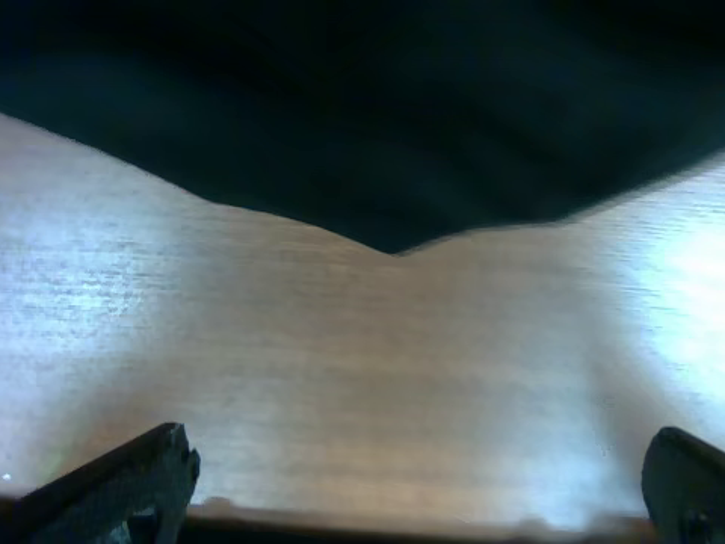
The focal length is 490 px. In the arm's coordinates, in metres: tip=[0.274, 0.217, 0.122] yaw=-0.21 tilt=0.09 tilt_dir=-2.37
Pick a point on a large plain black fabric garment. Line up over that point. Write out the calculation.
Large plain black fabric garment: at (404, 123)
Spot straight below the gripper: (435, 205)
Offset right in the image ≈ -0.012 m
Offset up in the image ≈ 0.034 m
Image right, in the arm's axes = (cos(yaw), sin(yaw)) = (cos(-0.21), sin(-0.21)) = (0.978, -0.208)
Image up, in the arm's axes = (-sin(yaw), cos(yaw)) = (0.208, 0.978)
Move = offset right × image right + offset up × image up = -0.012 × (0.978, -0.208) + 0.034 × (0.208, 0.978) = (-0.005, 0.036) m
New position = tip + move = (0.274, 0.217) + (-0.005, 0.036) = (0.269, 0.253) m
Distance to move = √((-0.005)² + 0.036²) = 0.036 m
Lined up to begin with (within 0.02 m)? 0.036 ≥ 0.02, so no
